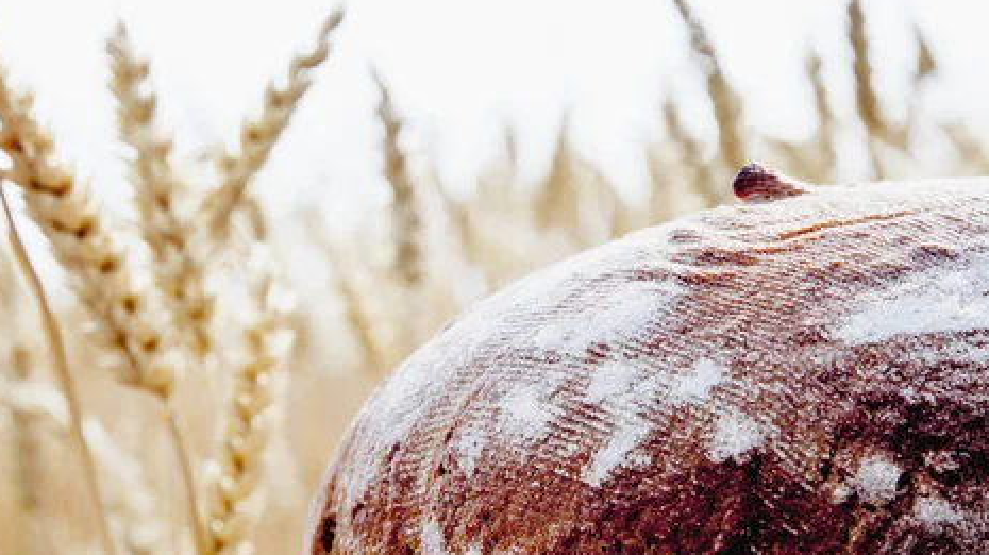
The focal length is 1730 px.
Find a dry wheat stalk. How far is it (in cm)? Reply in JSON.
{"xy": [160, 194], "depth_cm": 43.2}
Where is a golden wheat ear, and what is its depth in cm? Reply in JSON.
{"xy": [245, 428], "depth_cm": 42.5}
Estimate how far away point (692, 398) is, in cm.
31.1
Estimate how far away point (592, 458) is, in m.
0.31
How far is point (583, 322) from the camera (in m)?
0.33
